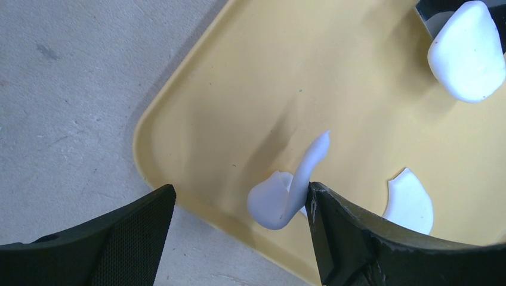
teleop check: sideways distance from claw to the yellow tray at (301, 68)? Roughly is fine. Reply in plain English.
It's 4 cm right.
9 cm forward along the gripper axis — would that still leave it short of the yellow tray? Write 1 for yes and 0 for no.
0
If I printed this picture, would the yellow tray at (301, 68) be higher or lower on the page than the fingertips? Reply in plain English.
In the picture, the yellow tray at (301, 68) appears higher than the fingertips.
